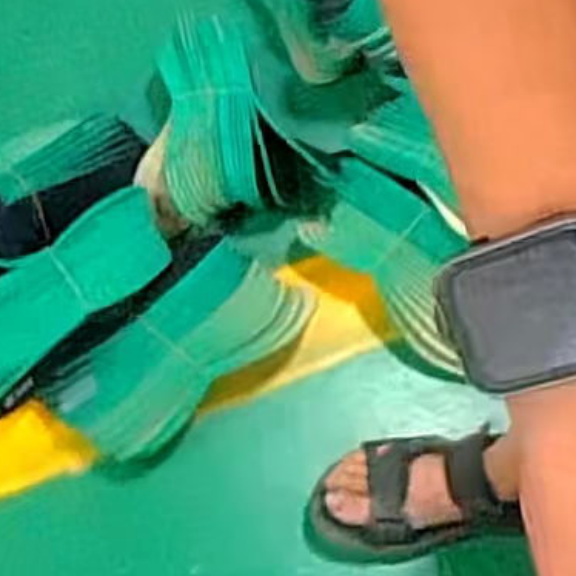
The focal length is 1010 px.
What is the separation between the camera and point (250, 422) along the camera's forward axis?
1057 mm

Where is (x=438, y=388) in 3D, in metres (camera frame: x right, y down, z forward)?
(0.158, 0.107, 1.094)

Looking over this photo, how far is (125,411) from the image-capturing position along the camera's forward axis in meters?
1.008

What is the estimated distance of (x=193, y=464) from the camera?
1039 mm

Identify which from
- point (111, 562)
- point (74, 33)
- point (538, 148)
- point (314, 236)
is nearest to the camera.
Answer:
point (538, 148)

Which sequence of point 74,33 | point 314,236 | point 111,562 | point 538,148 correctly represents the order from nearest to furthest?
1. point 538,148
2. point 111,562
3. point 314,236
4. point 74,33

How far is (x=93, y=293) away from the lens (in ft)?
3.443

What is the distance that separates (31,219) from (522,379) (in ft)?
3.016

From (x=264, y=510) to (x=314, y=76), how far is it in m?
0.571

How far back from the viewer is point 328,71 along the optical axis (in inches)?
51.28

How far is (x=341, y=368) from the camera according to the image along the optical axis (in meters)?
1.093

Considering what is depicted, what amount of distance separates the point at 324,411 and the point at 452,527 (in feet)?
0.595

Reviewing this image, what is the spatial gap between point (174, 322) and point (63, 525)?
23.8 centimetres

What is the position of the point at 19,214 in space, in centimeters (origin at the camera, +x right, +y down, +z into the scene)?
(-30.0, -8.2, 110.0)

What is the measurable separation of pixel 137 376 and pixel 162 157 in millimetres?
285

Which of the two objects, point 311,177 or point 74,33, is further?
point 74,33

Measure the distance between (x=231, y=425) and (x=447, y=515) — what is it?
0.232 metres

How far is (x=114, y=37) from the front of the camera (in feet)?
4.812

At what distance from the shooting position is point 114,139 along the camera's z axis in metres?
1.176

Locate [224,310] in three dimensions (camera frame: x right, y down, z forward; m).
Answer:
(-0.067, 0.023, 1.046)

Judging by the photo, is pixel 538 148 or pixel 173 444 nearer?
pixel 538 148

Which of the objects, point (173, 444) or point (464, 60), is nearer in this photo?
point (464, 60)

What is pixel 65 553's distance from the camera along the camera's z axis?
100.7 centimetres
